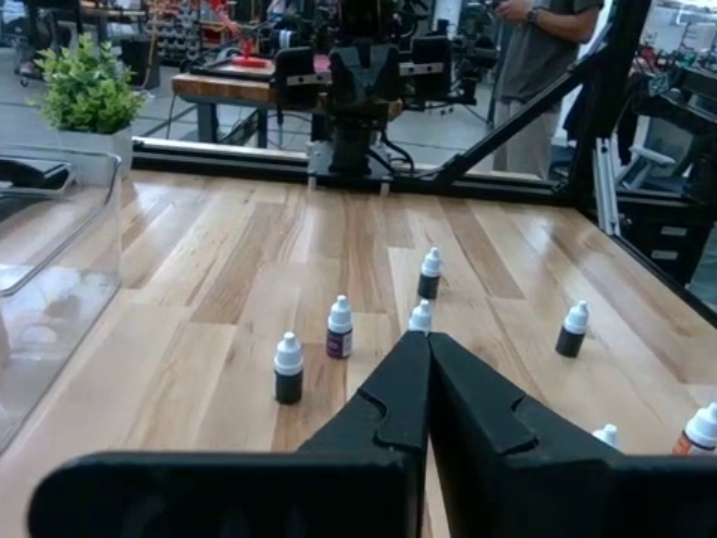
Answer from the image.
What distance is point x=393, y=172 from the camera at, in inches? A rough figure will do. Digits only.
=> 29
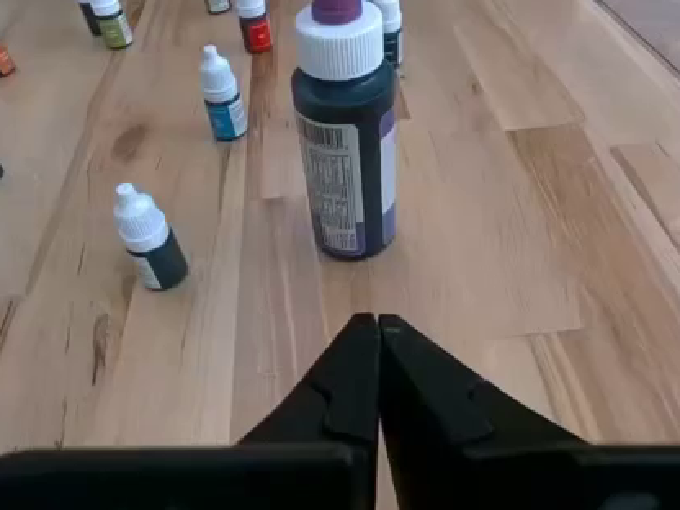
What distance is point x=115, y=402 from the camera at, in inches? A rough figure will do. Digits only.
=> 7
